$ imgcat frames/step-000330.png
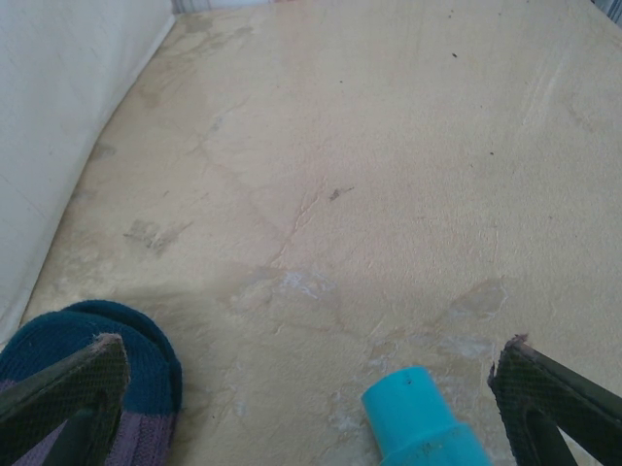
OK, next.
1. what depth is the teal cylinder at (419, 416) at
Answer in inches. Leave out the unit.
4.5
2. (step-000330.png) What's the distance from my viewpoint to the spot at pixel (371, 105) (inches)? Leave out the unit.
9.8
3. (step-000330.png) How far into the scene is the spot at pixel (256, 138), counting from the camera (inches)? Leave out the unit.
9.5
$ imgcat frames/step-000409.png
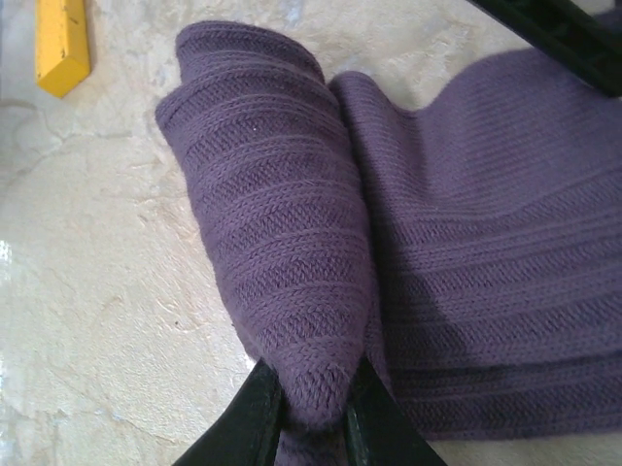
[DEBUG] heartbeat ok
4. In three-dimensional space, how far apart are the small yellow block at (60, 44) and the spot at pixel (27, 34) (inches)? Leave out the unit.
4.2
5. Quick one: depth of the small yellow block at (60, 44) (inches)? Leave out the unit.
9.0
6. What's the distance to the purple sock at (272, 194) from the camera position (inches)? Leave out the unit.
3.3
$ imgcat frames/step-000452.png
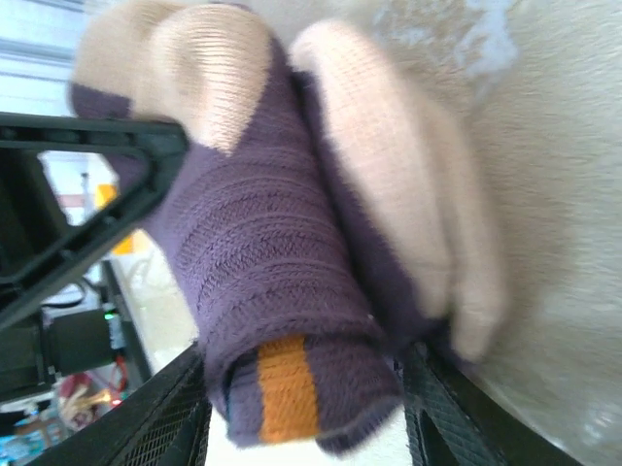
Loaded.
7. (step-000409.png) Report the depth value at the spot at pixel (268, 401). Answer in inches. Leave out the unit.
2.6
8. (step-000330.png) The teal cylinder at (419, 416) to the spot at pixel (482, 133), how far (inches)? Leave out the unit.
6.8
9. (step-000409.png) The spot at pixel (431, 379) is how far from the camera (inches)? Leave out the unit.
3.7
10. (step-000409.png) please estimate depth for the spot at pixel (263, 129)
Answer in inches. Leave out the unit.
3.5
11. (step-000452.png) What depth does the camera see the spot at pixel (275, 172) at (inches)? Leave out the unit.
3.5
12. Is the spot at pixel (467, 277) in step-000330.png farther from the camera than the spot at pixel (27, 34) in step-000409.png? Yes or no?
No
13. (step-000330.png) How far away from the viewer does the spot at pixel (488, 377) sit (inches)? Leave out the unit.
5.6
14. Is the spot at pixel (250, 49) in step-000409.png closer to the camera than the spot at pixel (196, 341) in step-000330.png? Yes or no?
Yes
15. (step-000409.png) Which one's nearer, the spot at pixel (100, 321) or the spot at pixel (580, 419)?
spot at pixel (580, 419)
